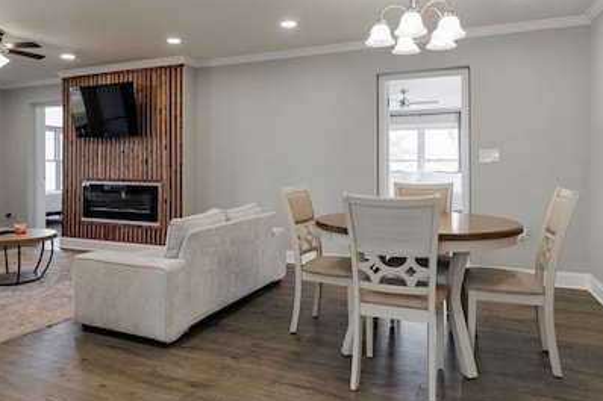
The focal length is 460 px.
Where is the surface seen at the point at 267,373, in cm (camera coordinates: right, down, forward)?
(-20, 96, 265)

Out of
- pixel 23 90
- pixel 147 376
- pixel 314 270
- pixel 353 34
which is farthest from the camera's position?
pixel 23 90

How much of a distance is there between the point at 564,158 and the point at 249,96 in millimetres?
3460

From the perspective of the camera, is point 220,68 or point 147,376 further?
point 220,68

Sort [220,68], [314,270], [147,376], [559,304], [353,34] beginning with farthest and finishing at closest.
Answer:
[220,68]
[353,34]
[559,304]
[314,270]
[147,376]

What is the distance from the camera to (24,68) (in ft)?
20.1

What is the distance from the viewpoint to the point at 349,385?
2.53 meters

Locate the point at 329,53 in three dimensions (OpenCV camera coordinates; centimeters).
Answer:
(31, -170, 528)

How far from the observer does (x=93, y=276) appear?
10.2ft

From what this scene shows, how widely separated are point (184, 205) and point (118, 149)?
1.32 m

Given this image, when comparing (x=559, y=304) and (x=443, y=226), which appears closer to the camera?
(x=443, y=226)

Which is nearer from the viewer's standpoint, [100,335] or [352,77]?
[100,335]

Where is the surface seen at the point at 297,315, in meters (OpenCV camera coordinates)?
(-0.04, 0.79, 3.27)

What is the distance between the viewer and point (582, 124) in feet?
14.6

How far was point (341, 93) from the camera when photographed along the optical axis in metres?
5.25

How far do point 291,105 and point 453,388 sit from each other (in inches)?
148

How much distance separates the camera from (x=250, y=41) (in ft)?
16.4

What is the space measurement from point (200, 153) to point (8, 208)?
3978mm

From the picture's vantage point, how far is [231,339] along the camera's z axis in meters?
3.14

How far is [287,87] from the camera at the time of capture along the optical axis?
5.52 m

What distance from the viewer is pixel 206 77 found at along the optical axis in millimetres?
5937

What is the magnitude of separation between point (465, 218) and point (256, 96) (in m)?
3.30

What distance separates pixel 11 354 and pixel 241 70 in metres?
4.10
